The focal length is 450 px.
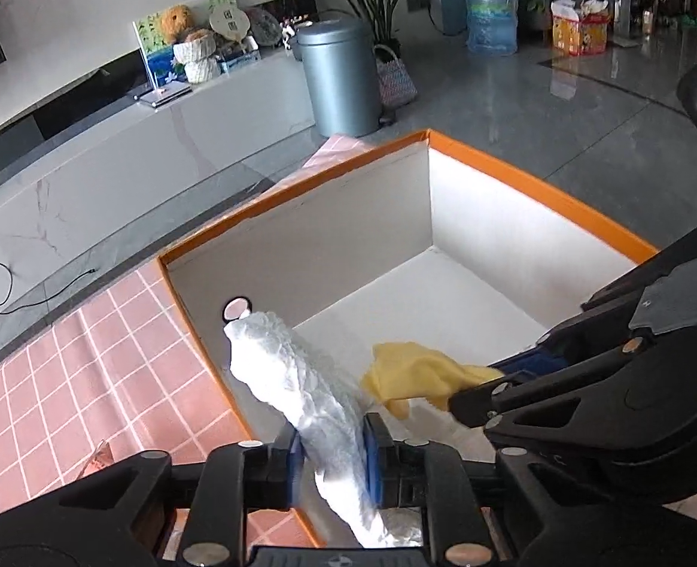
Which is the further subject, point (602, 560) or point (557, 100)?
point (557, 100)

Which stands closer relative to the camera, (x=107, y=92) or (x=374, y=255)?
(x=374, y=255)

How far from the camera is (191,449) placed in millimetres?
251

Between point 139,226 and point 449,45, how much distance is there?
1787 mm

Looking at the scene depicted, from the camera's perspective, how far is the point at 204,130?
1.324 m

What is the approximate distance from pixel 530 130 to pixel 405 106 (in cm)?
48.8

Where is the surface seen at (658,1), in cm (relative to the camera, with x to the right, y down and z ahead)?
(286.6, -268.4, 274.9)

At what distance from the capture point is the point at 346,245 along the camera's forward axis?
1.035ft

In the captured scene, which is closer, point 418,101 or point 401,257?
point 401,257

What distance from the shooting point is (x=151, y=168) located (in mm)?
1267

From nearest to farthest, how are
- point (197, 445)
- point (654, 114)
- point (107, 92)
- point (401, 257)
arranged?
point (197, 445)
point (401, 257)
point (107, 92)
point (654, 114)

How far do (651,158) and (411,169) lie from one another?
1313 millimetres

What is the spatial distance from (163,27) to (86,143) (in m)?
0.462

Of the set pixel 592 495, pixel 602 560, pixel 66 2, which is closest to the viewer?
pixel 602 560

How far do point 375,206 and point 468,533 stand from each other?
0.272 metres

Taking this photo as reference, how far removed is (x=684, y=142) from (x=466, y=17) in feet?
4.409

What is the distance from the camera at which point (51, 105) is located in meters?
1.152

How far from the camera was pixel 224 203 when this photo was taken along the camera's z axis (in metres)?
1.288

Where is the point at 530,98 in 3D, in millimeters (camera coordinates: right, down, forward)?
(717, -739, 1553)

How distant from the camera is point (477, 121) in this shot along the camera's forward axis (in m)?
1.442

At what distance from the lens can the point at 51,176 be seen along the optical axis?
1065mm

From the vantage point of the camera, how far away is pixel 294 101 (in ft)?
4.840

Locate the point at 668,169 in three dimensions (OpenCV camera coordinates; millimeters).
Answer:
(1024, -387, 1129)
